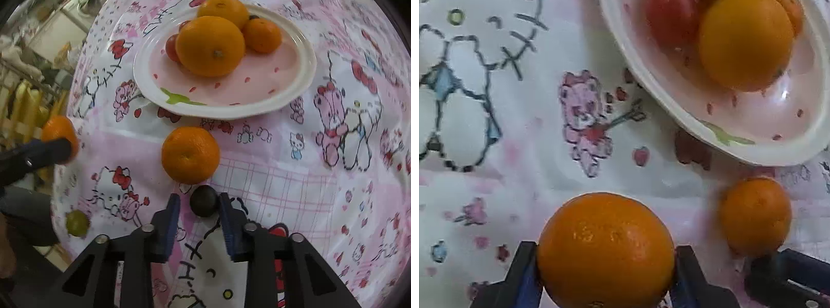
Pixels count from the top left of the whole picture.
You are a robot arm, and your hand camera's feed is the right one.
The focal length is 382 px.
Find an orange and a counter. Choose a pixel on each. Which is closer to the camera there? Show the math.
Orange: pixel (605, 257), depth ≈ 9.8 cm
Counter: pixel (477, 144), depth ≈ 15.8 cm
Depths: 9.8 < 15.8
Closer: orange
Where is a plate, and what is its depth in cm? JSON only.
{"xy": [817, 134], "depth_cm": 22.7}
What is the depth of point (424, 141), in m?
0.148
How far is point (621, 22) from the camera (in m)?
0.198
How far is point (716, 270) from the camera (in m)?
0.199
